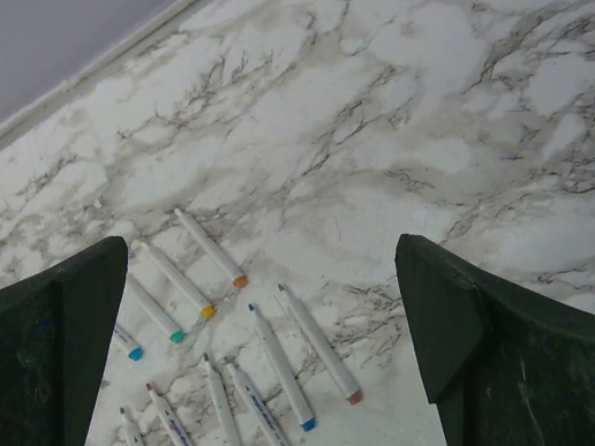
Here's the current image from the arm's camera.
Q: does the white pen at pixel (x=281, y=365) fall within 20cm of gripper tips
A: No
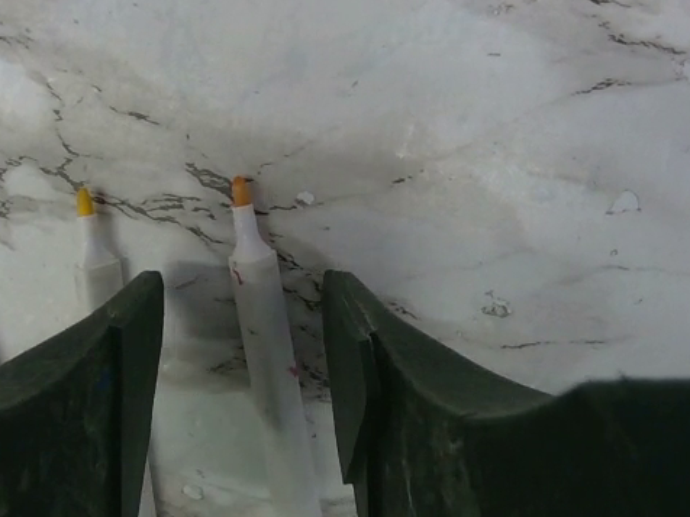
Q: does the orange-tipped pen at pixel (x=241, y=186) fall within 4cm of gripper tips
A: Yes
